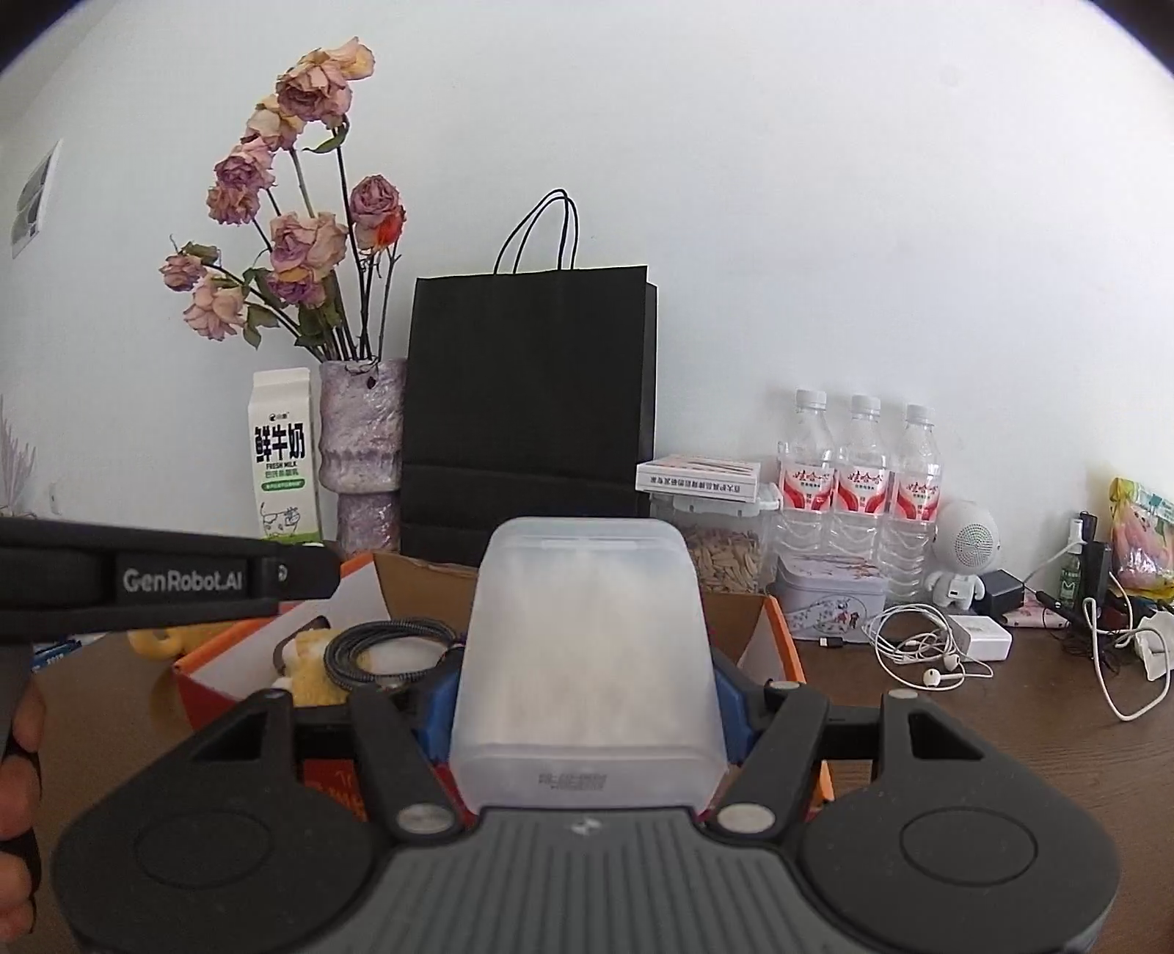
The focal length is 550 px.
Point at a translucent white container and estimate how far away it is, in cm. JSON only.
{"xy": [588, 697], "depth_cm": 10.7}
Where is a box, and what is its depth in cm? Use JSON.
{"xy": [825, 594], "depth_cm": 45.7}
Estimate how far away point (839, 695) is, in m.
0.373
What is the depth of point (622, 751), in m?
0.098
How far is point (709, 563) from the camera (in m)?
0.488
